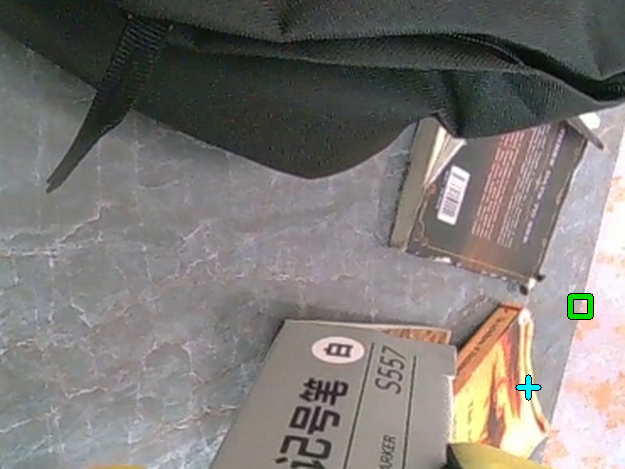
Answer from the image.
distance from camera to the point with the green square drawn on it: 66 cm
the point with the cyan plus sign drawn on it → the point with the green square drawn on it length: 19 cm
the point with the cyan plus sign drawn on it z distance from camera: 51 cm
